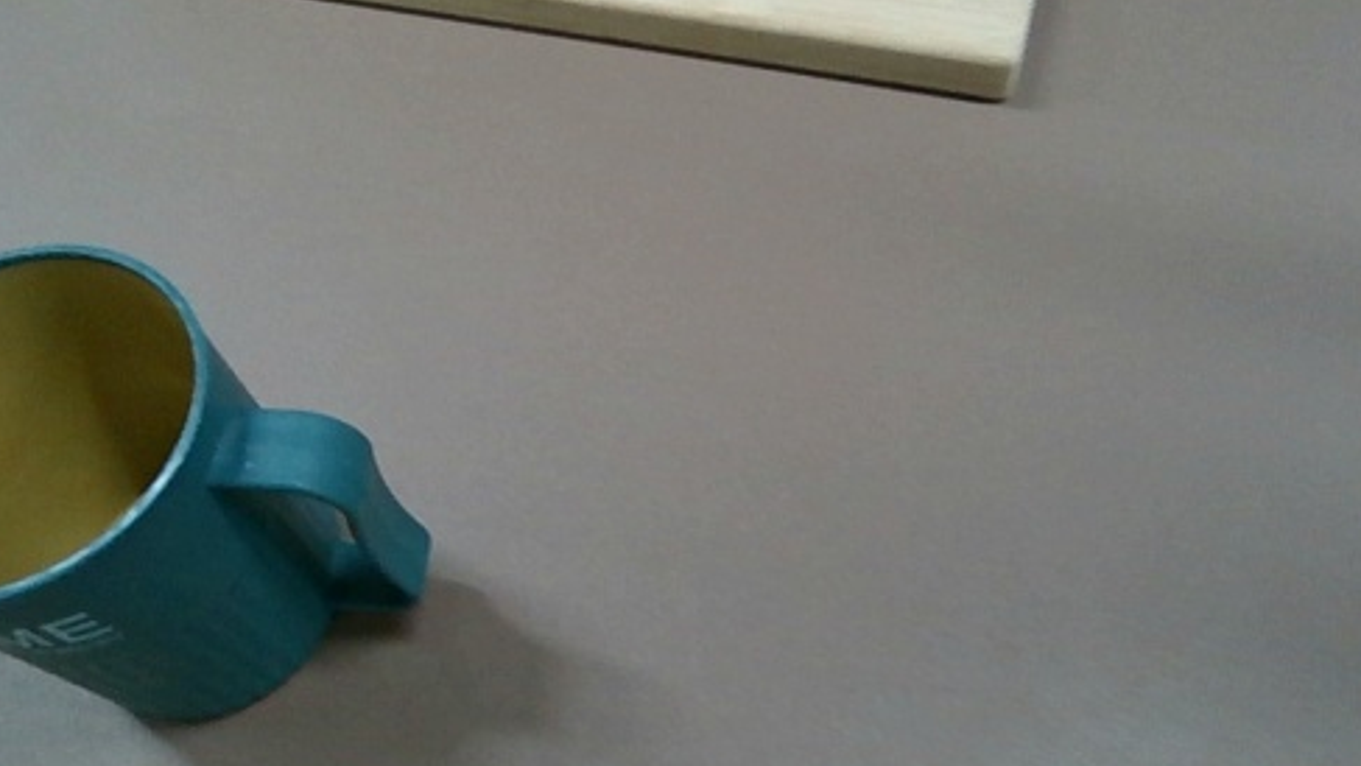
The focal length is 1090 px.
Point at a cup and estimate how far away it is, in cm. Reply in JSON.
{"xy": [40, 465], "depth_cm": 27.0}
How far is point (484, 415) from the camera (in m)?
0.314
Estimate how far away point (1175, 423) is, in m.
0.293
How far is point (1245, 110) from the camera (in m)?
0.341
